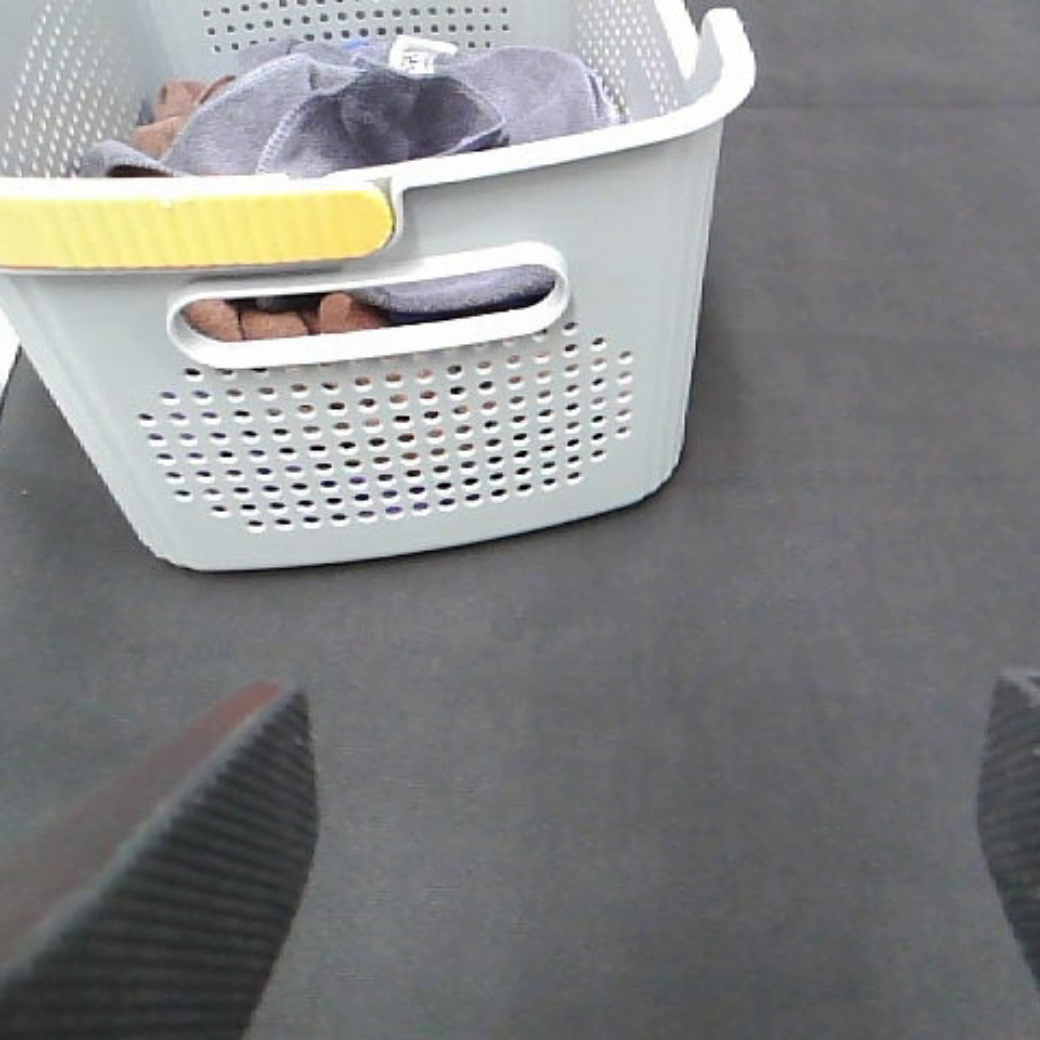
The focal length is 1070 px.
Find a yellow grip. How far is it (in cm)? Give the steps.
Pixel: (163, 224)
Edge pixels: (176, 179), (176, 268)
Apparent span = 268 - 179 = 89 px
Physical span ~ 2.5 cm
Depth = focal length * physical span / apparent span = 1070 * 2.5 / 89 = 30.1 cm
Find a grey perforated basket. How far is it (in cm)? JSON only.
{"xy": [421, 432], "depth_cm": 38.2}
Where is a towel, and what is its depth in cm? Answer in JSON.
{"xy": [369, 107], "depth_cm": 47.9}
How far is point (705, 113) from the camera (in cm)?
32.0
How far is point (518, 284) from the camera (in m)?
0.39
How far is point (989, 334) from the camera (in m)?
0.55
